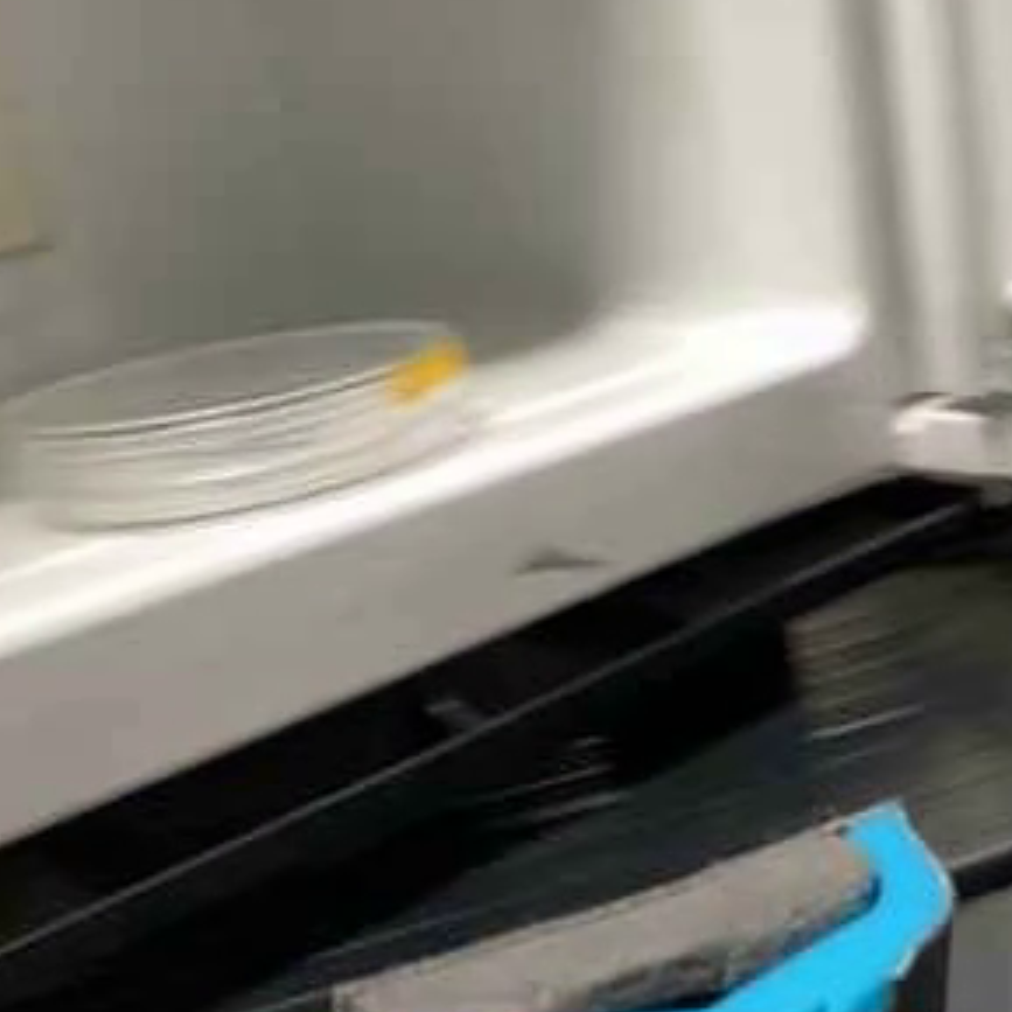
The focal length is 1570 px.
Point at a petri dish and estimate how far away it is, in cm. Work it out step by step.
Location: (229, 414)
Endpoints: (1, 477), (467, 377)
Span in the image = √((467 - 1)² + (477 - 377)²) = 477 px
Actual span ≈ 9.4 cm
Distance from the camera = focal length × actual span / span in the image = 1570 × 9.4 / 477 = 30.9 cm
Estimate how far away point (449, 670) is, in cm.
31.8
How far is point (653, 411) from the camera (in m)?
0.33
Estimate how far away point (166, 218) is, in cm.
52.9
